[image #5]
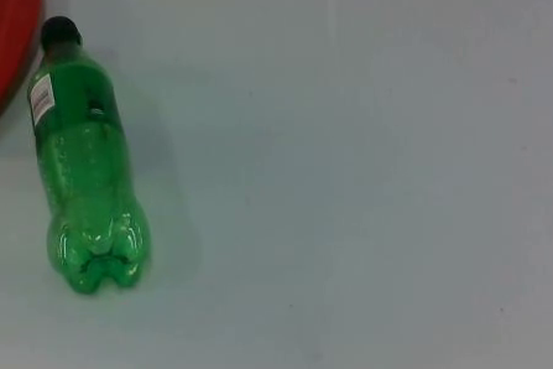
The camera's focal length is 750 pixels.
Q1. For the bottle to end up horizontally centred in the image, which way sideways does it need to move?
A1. right

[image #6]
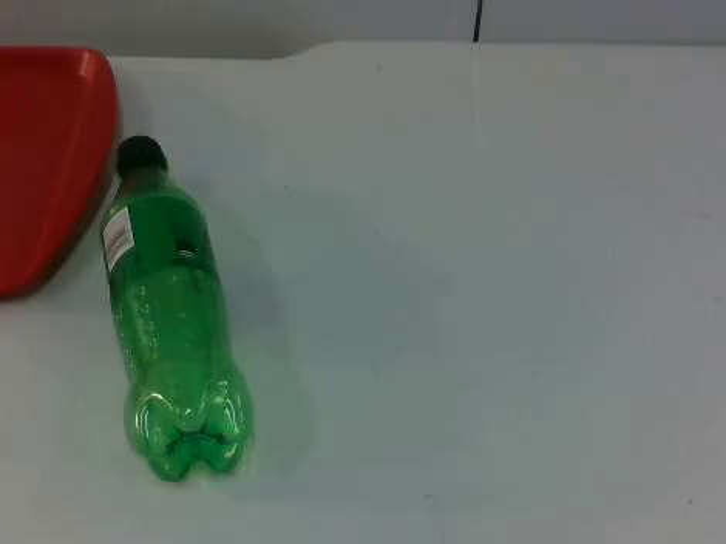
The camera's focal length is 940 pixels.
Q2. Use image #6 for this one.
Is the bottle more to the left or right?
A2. left

